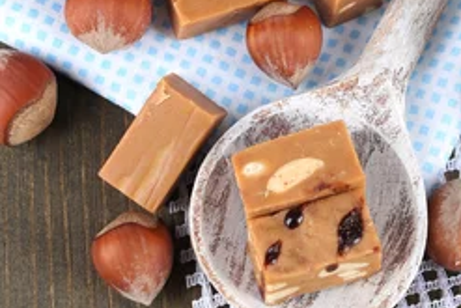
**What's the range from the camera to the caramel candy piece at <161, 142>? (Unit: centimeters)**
Around 45.2 cm

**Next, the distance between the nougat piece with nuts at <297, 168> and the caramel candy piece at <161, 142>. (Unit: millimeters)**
Around 40 mm

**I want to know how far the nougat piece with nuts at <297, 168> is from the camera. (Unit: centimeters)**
Around 43.3 cm

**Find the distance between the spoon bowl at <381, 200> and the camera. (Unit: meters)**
Around 0.456 m

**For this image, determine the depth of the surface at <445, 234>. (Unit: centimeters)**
Around 45.7 cm

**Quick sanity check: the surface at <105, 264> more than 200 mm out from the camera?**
Yes

